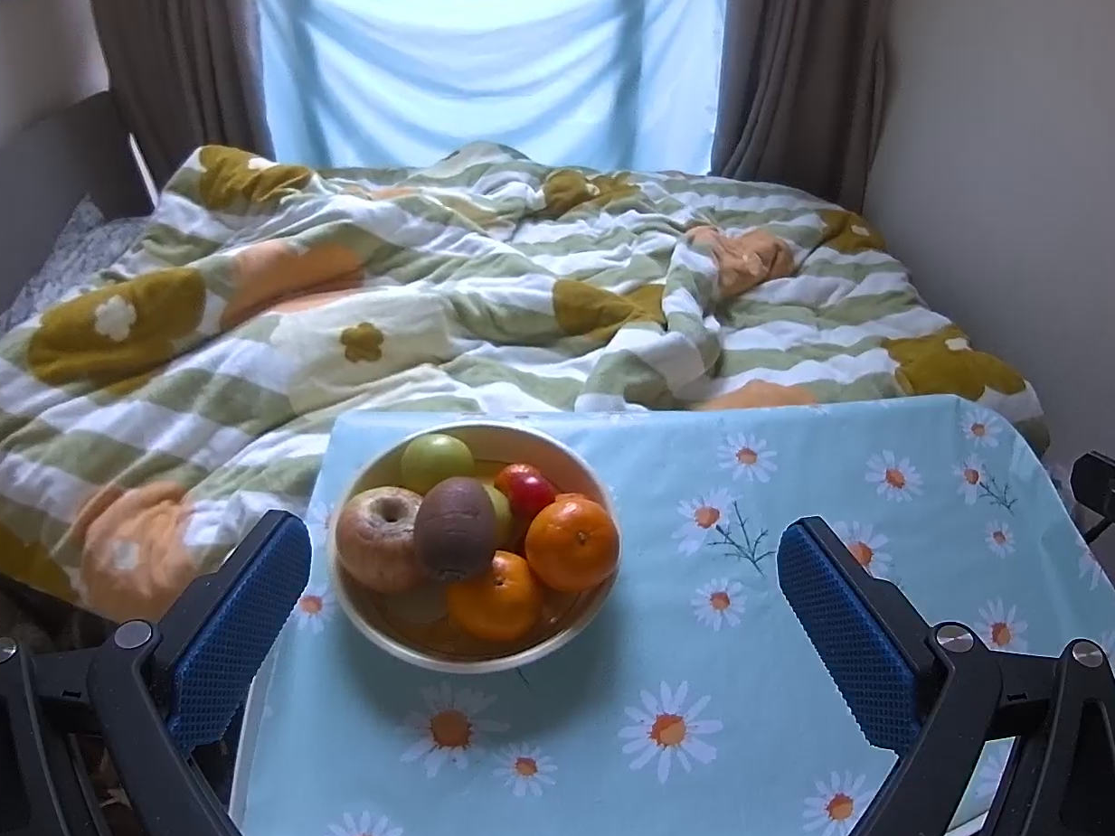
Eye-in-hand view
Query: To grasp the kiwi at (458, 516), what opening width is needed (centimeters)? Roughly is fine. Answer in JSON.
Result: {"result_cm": 5}
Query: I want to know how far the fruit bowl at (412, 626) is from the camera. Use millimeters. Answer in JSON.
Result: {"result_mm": 332}
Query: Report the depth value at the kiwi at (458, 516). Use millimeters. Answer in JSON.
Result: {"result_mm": 307}
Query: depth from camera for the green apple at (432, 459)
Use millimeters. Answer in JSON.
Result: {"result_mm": 384}
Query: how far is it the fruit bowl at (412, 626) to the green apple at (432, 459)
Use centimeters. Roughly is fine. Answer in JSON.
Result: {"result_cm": 12}
